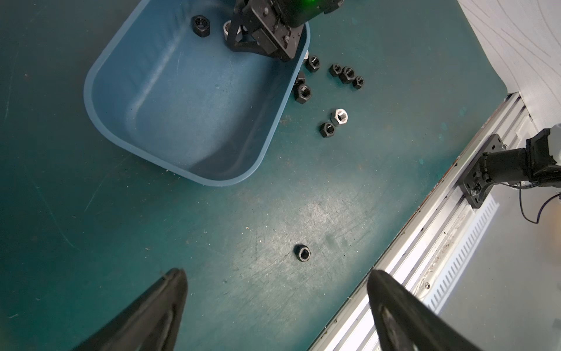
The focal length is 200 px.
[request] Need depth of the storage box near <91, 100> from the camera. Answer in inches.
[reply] I'd estimate 6.4 inches.
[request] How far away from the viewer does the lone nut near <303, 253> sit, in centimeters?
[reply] Maybe 27.3 centimeters.
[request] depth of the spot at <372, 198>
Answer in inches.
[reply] Estimated at 12.9 inches.
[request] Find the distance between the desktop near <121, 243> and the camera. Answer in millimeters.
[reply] Estimated at 206 millimeters.
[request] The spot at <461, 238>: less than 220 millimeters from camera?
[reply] no
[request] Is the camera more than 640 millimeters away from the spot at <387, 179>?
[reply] no
